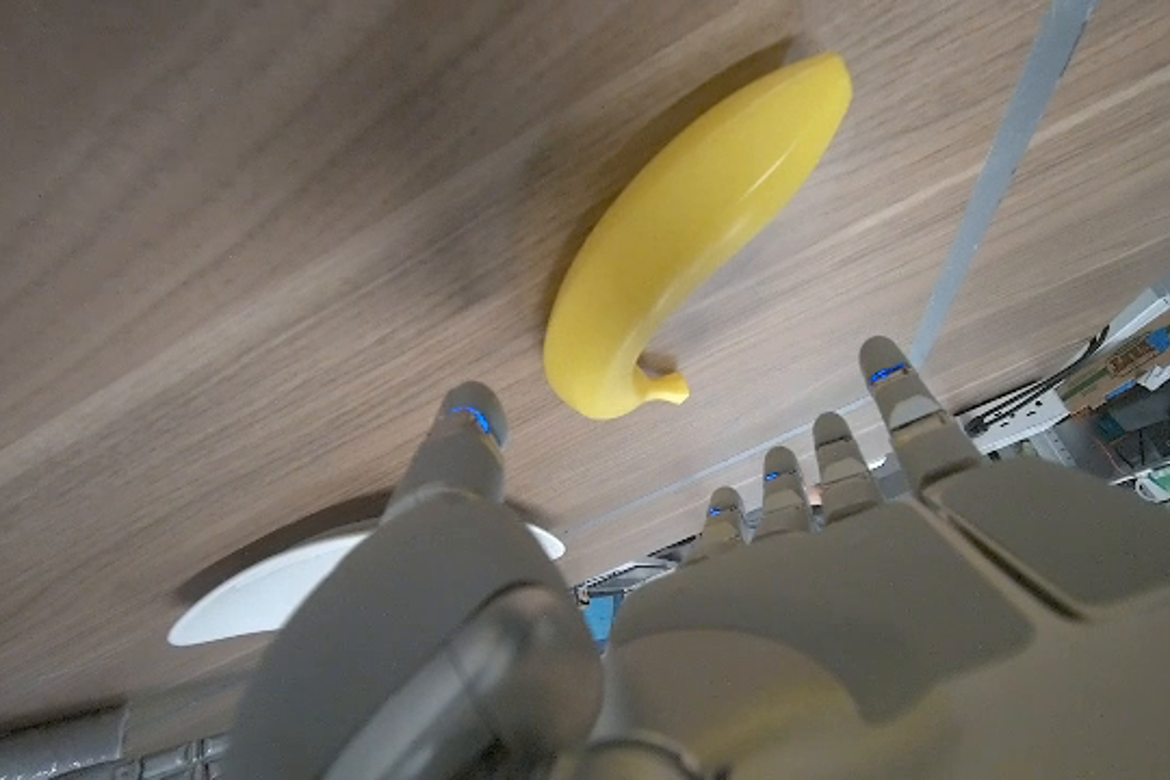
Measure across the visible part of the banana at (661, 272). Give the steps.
Physical size: about 13.7 cm
Edges: (581, 414), (776, 69)
Size in pixels = sqrt((776 - 581)^2 + (414 - 69)^2) = 396 px
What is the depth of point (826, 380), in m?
0.353
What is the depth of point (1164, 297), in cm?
120.3
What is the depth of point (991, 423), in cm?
54.0
